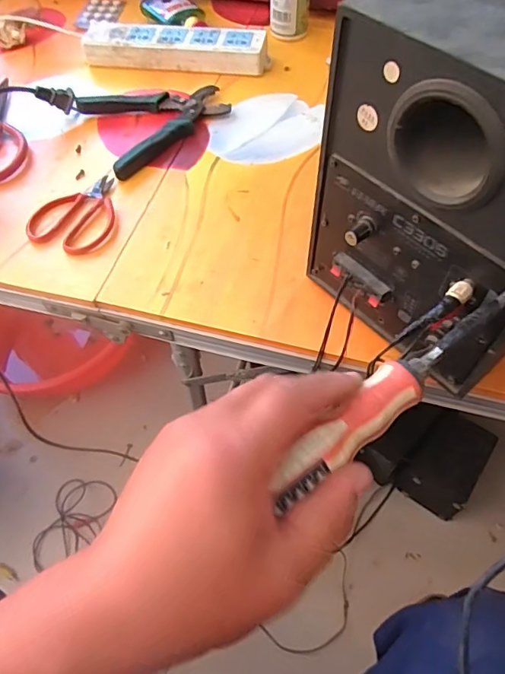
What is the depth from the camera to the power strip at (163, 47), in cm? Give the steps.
Edges: (80, 44), (267, 52)
Real size across the line of sight ~ 23.5 cm
Size in pixels = sqrt((267 - 80)**2 + (52 - 44)**2) = 187 px
Focal length ~ 490 px
Depth = focal length * real size / size in pixels = 490 * 23.5 / 187 = 61.6 cm
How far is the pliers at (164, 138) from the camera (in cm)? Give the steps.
Edges: (116, 178), (230, 104)
Real size across the line of sight ~ 15.3 cm
Size in pixels = sqrt((230 - 116)**2 + (178 - 104)**2) = 136 px
Depth = focal length * real size / size in pixels = 490 * 15.3 / 136 = 55.1 cm
